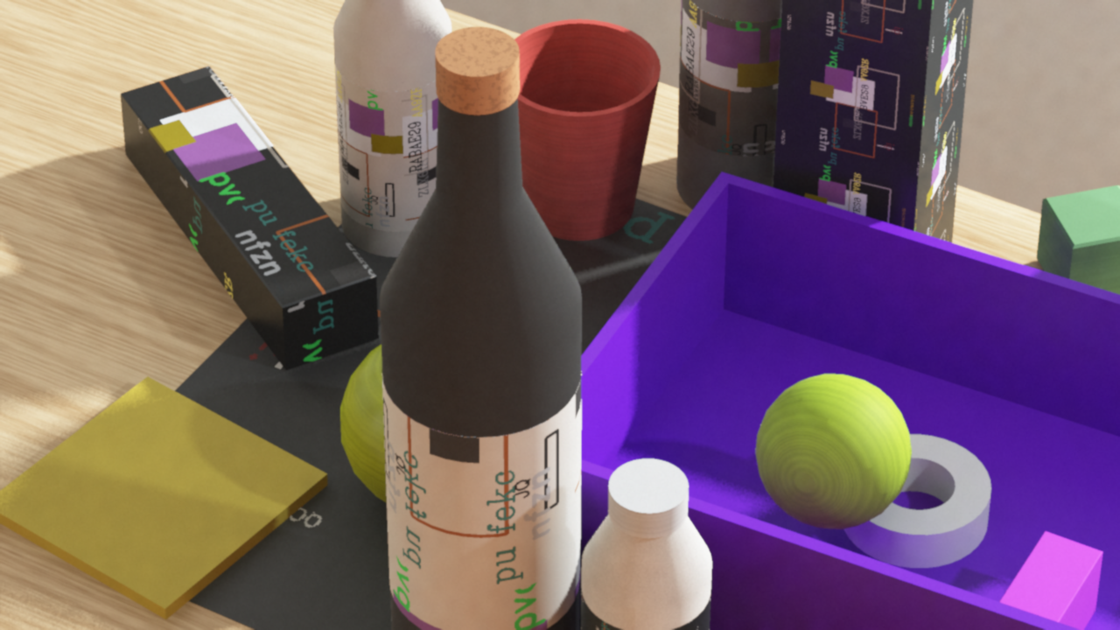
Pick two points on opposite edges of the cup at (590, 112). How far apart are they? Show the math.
Real size: about 9.9 cm
Endpoints: (586, 20), (596, 238)
Apparent size = sqrt((596 - 586)^2 + (238 - 20)^2) = 218 px
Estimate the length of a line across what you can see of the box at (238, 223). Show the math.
Real size: about 5.7 cm
Endpoints: (199, 253), (298, 179)
Apparent size = sqrt((298 - 199)^2 + (253 - 179)^2) = 124 px
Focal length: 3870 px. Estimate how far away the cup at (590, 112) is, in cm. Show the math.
Distance from the camera = focal length * real size / apparent size = 3870 * 9.9 / 218 = 175.7 cm
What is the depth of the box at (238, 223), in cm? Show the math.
Distance from the camera = focal length * real size / apparent size = 3870 * 5.7 / 124 = 177.9 cm
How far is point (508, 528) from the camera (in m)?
1.479
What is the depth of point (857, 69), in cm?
163.5
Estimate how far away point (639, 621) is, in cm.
146.6
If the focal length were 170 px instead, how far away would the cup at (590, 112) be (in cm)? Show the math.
Distance from the camera = focal length * real size / apparent size = 170 * 9.9 / 218 = 7.7 cm
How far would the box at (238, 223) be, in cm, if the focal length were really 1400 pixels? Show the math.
Distance from the camera = focal length * real size / apparent size = 1400 * 5.7 / 124 = 64.4 cm
